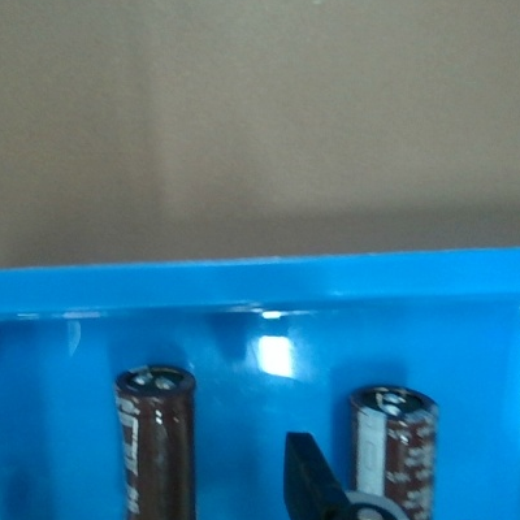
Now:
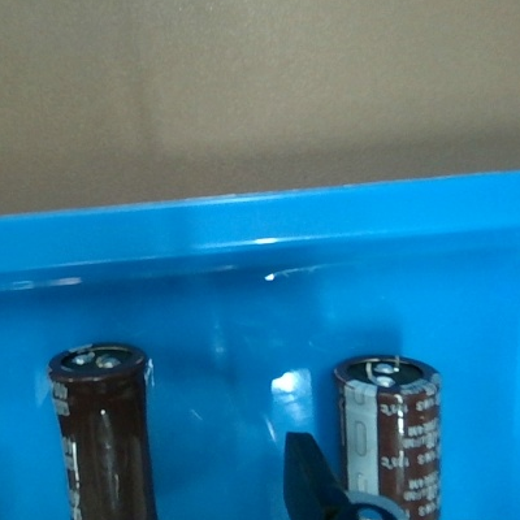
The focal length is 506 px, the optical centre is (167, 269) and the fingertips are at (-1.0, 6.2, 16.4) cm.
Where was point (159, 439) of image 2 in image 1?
[202, 449]
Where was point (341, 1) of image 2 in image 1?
[371, 93]
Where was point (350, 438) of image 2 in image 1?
[361, 455]
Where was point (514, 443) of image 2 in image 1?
[499, 462]
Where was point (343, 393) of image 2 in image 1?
[357, 417]
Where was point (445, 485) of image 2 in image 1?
[438, 497]
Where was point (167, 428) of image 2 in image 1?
[208, 439]
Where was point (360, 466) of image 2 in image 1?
[368, 477]
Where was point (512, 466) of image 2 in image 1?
[496, 481]
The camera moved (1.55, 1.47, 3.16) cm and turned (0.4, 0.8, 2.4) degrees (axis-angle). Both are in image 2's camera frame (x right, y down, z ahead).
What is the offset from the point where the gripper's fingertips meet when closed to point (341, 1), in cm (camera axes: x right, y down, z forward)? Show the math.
In image 1: (371, 93)
Lens distortion: small
Without the rotation = (371, 93) rotated by (-0.4, -0.8, -2.4) degrees = (355, 90)
Parallax in y = 90 - 1 = 89 px
Pixels from centre = 90 - 269 = -179 px
Depth = (focal length * move down - pixels from centre * move ahead) / parallax = (506 * 1.47 - (-179) * 3.16) / 89 = (743.82 - (-565.64)) / 89 = 1309.46 / 89 = 14.7 cm
Right of the camera = (x - centre x) * depth / focal length = (341 - 167) * 14.7 / 506 = 5.1 cm
Down from the camera = (y - centre y) * depth / focal length = (1 - 269) * 14.7 / 506 = -7.8 cm
From the fingertips = (right, down, depth) - fingertips = (5.1, -7.8, 14.7) - (-1.0, 6.2, 16.4) = (6.1, -14.0, -1.7) cm
Between the fingers? no
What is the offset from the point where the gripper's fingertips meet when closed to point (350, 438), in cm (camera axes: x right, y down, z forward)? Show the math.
In image 1: (361, 455)
Lens distortion: small
Without the rotation = (361, 455) rotated by (-0.4, -0.8, -2.4) degrees = (361, 450)
Parallax in y = 450 - 438 = 12 px
Pixels from centre = 450 - 269 = 181 px
Depth = (focal length * move down - pixels from centre * move ahead) / parallax = (506 * 1.47 - 181 * 3.16) / 12 = (743.82 - 571.96) / 12 = 171.86 / 12 = 14.3 cm
Right of the camera = (x - centre x) * depth / focal length = (350 - 167) * 14.3 / 506 = 5.2 cm
Down from the camera = (y - centre y) * depth / focal length = (438 - 269) * 14.3 / 506 = 4.8 cm
From the fingertips = (right, down, depth) - fingertips = (5.2, 4.8, 14.3) - (-1.0, 6.2, 16.4) = (6.2, -1.4, -2.1) cm
Between the fingers? no
